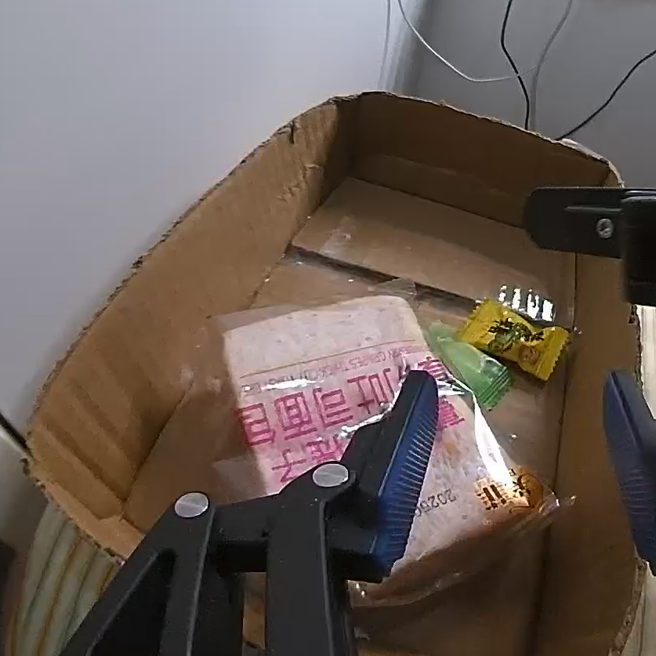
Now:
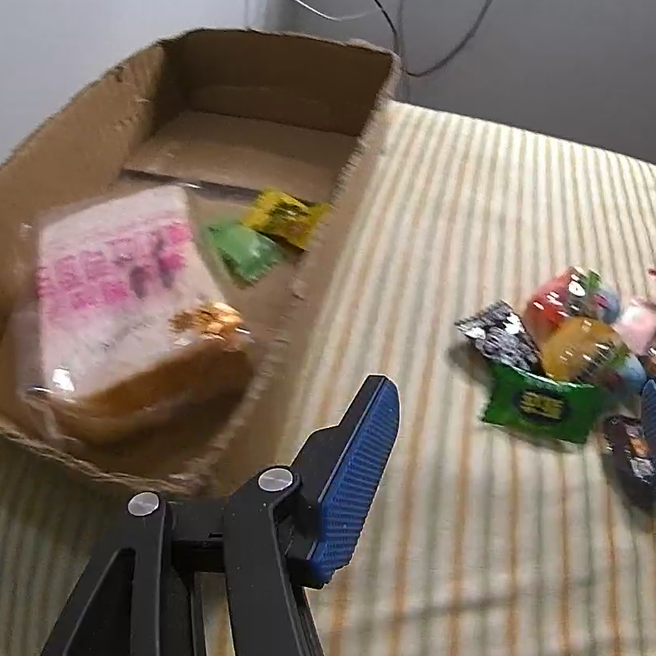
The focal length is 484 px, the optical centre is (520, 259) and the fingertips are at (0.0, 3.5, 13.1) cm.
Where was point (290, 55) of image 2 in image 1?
[479, 139]
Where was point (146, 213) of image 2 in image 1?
[374, 335]
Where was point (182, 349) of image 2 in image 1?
[483, 522]
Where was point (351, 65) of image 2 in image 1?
[555, 165]
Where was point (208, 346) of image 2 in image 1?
[513, 515]
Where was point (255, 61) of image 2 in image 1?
[437, 138]
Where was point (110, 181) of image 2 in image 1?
[277, 260]
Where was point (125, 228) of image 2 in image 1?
[349, 354]
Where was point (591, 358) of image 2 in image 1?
out of view
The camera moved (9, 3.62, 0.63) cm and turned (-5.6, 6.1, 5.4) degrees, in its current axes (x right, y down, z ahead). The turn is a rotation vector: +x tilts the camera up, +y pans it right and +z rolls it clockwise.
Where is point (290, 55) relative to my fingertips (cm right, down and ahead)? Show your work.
In image 1: (479, 139)
Lens distortion: too large to triangulate
Depth by eye ≈ 25.7 cm
Right of the camera ≈ -14.3 cm
Down from the camera ≈ -12.7 cm
Offset = (right, down, depth) − fingertips = (-14.3, -12.7, 25.7) − (0.0, 3.5, 13.1) = (-14.3, -16.2, 12.6) cm
Would the fingertips close on that exact spot? no
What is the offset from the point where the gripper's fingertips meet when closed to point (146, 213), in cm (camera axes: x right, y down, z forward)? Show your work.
In image 1: (374, 335)
Lens distortion: too large to triangulate
Depth by eye ≈ 15.9 cm
Right of the camera ≈ -15.9 cm
Down from the camera ≈ -1.9 cm
Offset = (right, down, depth) − fingertips = (-15.9, -1.9, 15.9) − (0.0, 3.5, 13.1) = (-15.9, -5.4, 2.8) cm
Would the fingertips close on that exact spot? no
